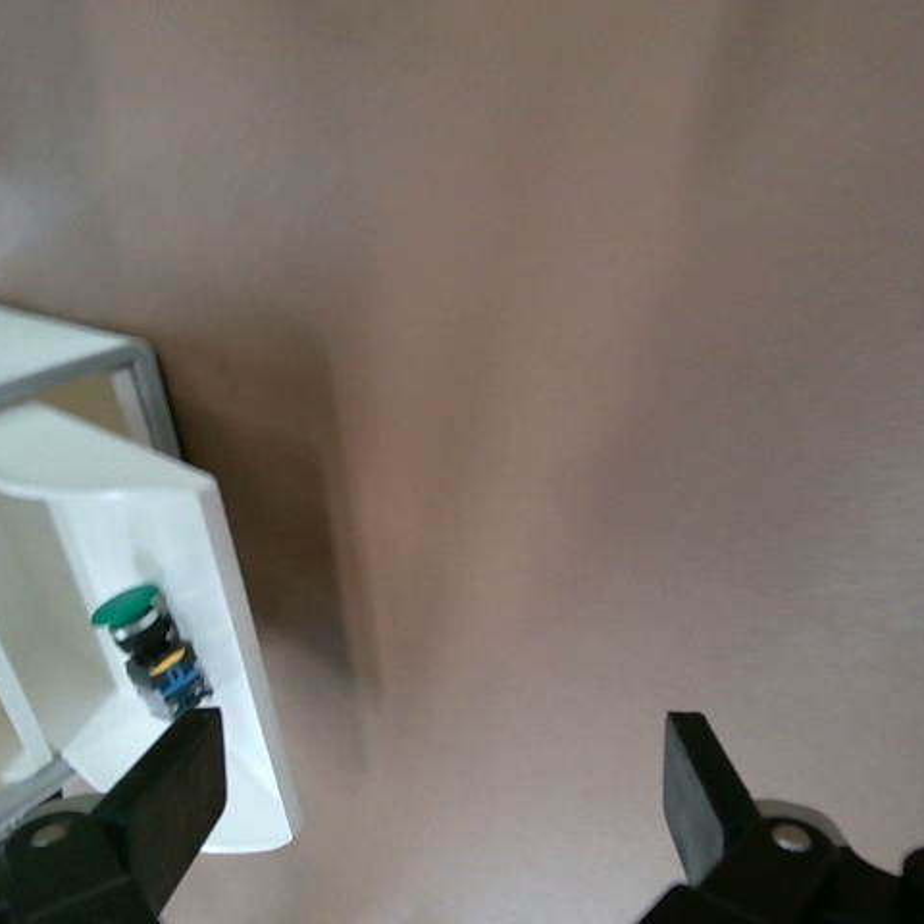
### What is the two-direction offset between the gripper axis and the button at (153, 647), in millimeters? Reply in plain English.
The sideways and vertical offset from the gripper's axis to the button at (153, 647) is 187 mm left and 64 mm down.

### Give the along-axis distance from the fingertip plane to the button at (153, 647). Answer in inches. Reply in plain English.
To be level with the button at (153, 647), the gripper must still advance 10.3 in.

